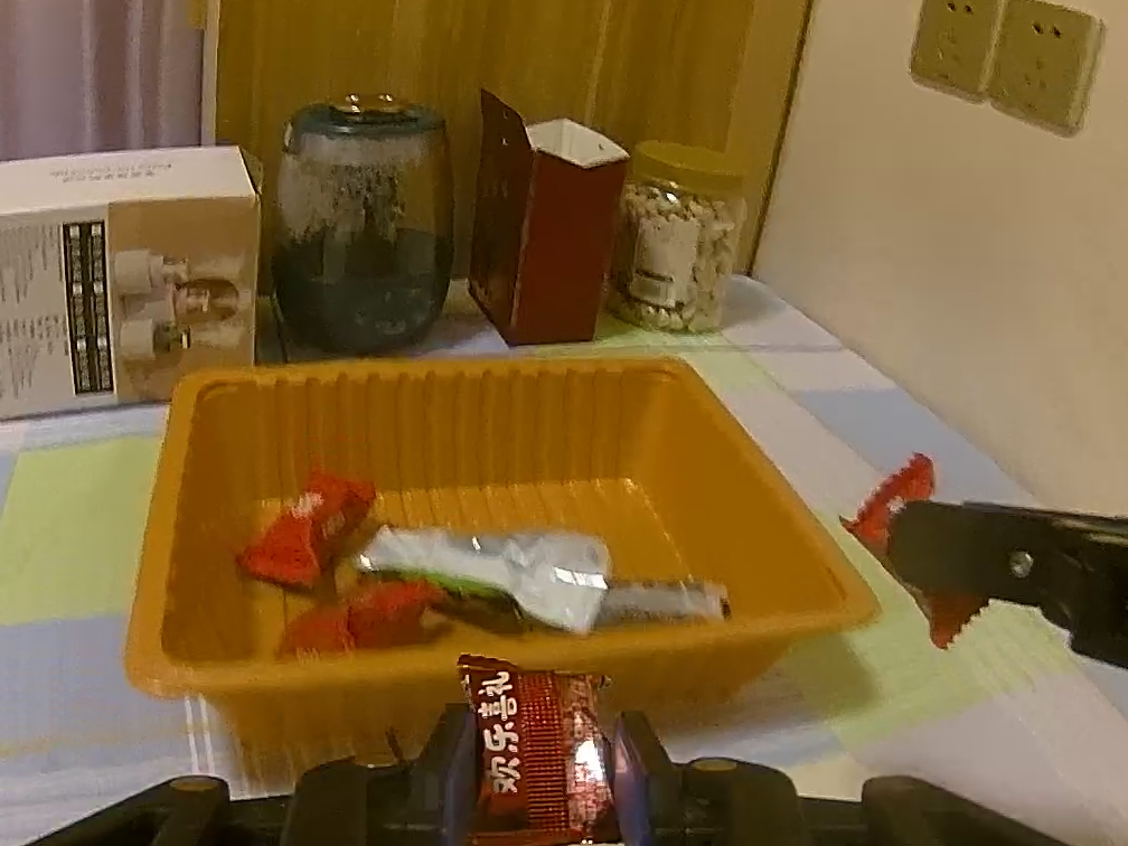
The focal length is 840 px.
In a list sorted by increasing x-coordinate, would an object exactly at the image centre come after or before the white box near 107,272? after
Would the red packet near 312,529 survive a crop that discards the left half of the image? no
